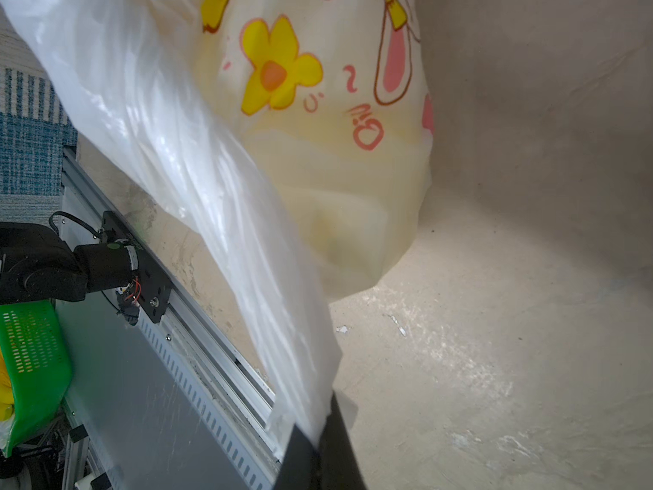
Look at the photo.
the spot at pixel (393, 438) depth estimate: 0.235 m
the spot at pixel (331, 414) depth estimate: 0.081 m
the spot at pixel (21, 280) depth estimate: 0.297 m
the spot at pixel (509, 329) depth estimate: 0.186 m
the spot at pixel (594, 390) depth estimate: 0.168 m
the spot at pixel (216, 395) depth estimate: 0.349 m
